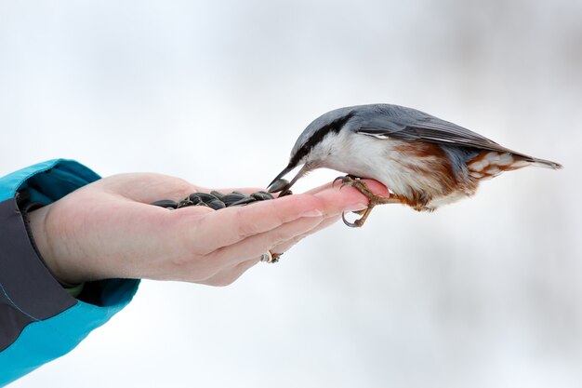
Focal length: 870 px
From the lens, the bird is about 42.0 cm away.
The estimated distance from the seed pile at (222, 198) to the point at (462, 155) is 12.0 cm.
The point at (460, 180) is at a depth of 42.6 cm.
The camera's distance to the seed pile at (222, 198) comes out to 42.9 cm.
